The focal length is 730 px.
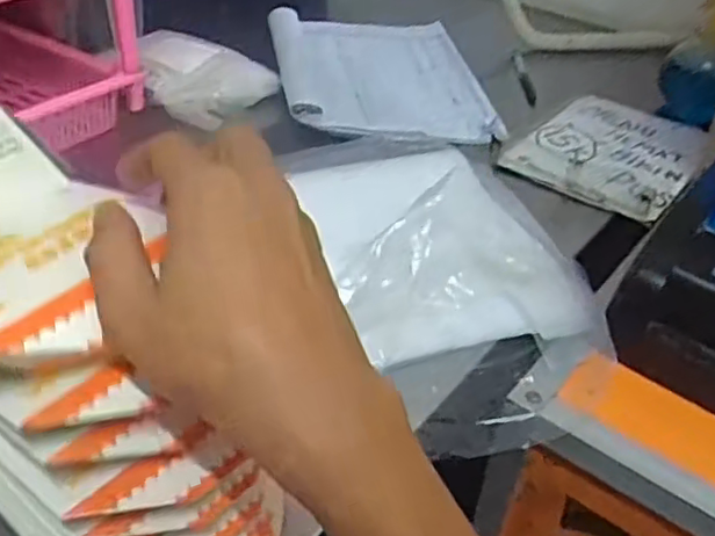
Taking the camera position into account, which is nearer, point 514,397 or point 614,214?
point 514,397

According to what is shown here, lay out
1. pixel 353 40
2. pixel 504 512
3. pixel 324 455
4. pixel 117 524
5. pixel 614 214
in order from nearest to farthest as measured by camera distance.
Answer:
1. pixel 324 455
2. pixel 117 524
3. pixel 504 512
4. pixel 614 214
5. pixel 353 40

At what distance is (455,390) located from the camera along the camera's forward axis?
450 millimetres

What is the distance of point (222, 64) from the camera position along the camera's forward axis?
0.712 meters

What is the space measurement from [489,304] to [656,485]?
0.483ft

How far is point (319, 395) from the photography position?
22.3 cm

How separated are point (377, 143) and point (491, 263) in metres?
0.193

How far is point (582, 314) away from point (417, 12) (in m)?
0.679

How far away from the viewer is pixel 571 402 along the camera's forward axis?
1.499 ft

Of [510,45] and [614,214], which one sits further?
[510,45]

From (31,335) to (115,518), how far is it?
7.9 centimetres

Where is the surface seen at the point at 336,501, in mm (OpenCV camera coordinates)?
(-7, 72, 225)

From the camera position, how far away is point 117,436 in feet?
0.918

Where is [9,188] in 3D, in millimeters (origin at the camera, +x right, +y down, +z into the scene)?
(-169, -39, 356)

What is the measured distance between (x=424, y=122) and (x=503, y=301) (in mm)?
263

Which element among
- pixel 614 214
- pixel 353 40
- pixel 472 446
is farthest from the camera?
pixel 353 40

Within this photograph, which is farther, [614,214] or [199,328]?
[614,214]

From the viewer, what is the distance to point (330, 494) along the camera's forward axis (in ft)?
0.739

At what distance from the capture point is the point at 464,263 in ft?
1.697

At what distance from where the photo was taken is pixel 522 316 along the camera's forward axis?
0.487 meters

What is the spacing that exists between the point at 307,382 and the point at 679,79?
2.127ft

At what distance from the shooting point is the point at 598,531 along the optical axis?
471 millimetres

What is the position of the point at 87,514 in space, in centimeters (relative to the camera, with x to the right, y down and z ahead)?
(-10.2, 9.3, 27.6)
